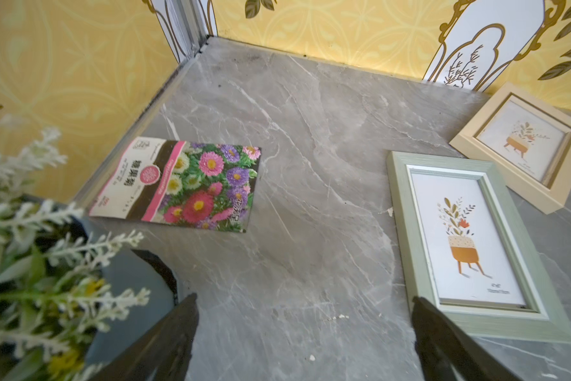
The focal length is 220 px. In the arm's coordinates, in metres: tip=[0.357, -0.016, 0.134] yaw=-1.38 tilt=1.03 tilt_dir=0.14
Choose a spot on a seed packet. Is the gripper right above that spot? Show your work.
Seed packet: at (178, 186)
Spot straight below the gripper: (289, 321)
Offset right in the image ≈ -0.138 m
Offset up in the image ≈ 0.131 m
Image right, in the arm's axes = (cos(yaw), sin(yaw)) = (cos(-1.38), sin(-1.38)) = (0.190, -0.982)
Image up, in the arm's axes = (-sin(yaw), cos(yaw)) = (0.982, 0.190)
Move = offset right × image right + offset up × image up = -0.138 × (0.190, -0.982) + 0.131 × (0.982, 0.190) = (0.102, 0.160) m
Goal = tip + move = (0.357, -0.016) + (0.102, 0.160) = (0.459, 0.144) m
Length of the move = √(0.102² + 0.160²) = 0.190 m
Lined up (within 0.02 m)? 0.190 ≥ 0.02, so no
